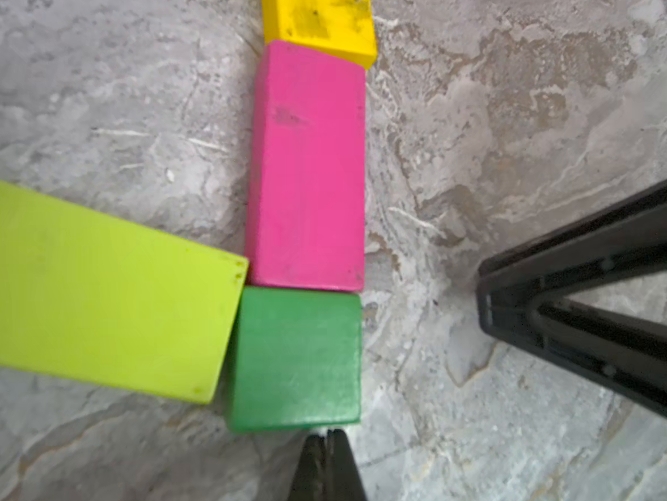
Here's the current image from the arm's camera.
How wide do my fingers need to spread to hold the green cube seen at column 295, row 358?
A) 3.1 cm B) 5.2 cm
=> A) 3.1 cm
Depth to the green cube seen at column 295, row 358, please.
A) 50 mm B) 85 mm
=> B) 85 mm
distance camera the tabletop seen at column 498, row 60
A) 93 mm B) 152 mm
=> B) 152 mm
